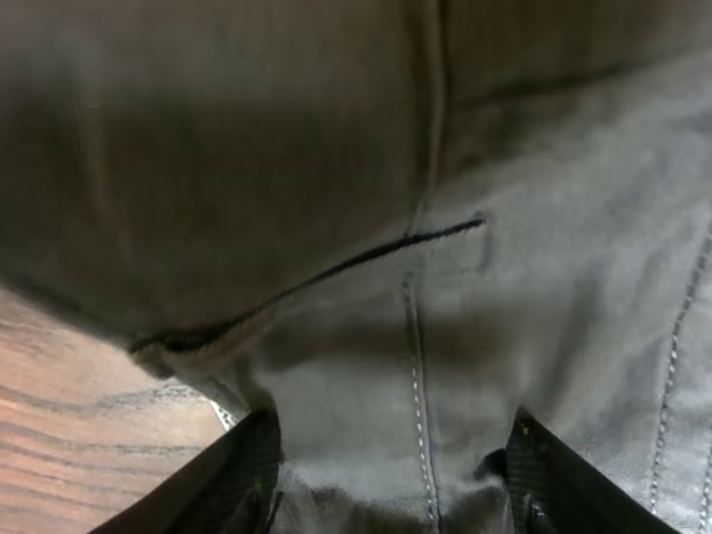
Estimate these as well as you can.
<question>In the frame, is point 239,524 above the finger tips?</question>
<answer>no</answer>
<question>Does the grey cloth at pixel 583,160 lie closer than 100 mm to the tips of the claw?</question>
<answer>yes</answer>
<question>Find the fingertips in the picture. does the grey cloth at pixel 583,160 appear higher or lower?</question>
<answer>higher</answer>
